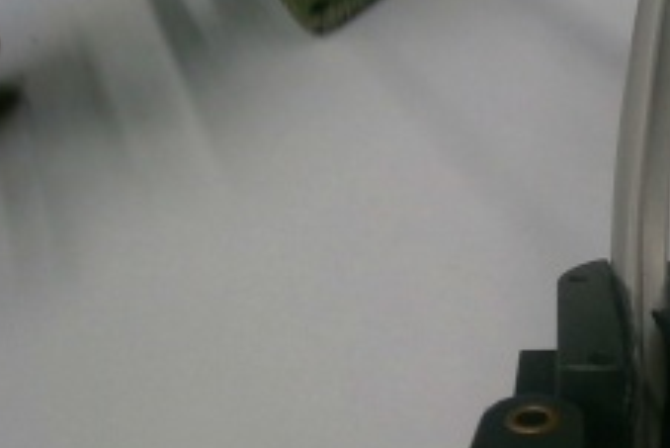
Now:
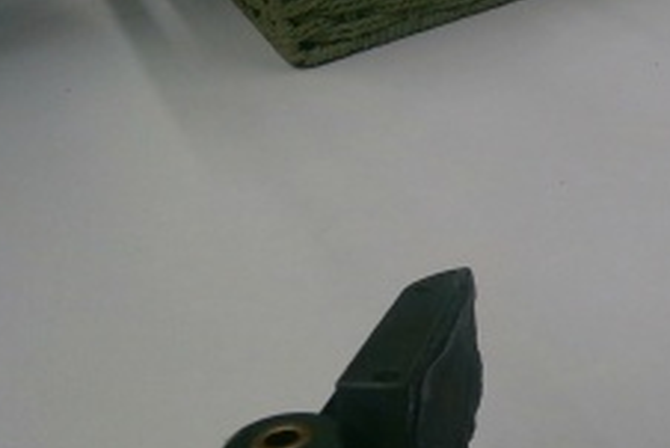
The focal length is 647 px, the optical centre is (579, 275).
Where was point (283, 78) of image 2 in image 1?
[305, 49]
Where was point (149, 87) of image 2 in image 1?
[182, 92]
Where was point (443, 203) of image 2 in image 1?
[476, 205]
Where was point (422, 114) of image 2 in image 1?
[451, 75]
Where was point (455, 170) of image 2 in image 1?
[489, 153]
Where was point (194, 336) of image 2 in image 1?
[228, 416]
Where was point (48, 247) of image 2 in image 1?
[105, 310]
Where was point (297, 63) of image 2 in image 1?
[317, 31]
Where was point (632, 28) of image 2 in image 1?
out of view
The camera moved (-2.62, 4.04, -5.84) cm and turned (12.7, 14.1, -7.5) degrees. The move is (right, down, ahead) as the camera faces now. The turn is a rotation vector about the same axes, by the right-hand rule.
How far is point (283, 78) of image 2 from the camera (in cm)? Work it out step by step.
Same point in image 1: (305, 49)
Lens distortion: small
Corrected for the turn = (305, 49) rotated by (-12.7, -14.1, 7.5) degrees = (143, 134)
Shift in x = 143 - 283 = -140 px
Pixels from centre = 143 - 579 = -436 px
Depth = (focal length * move right - pixels from centre * move ahead) / shift = (647 * (-2.62) - (-436) * (-5.84)) / (-140) = (-1695.14 - 2546.24) / (-140) = -4241.38 / (-140) = 30.3 cm
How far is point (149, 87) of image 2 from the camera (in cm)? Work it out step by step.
Same point in image 1: (182, 92)
Lens distortion: small
Corrected for the turn = (182, 92) rotated by (-12.7, -14.1, 7.5) degrees = (-27, 151)
Shift in x = -27 - 149 = -176 px
Pixels from centre = -27 - 579 = -606 px
Depth = (focal length * move right - pixels from centre * move ahead) / shift = (647 * (-2.62) - (-606) * (-5.84)) / (-176) = (-1695.14 - 3539.04) / (-176) = -5234.18 / (-176) = 29.7 cm
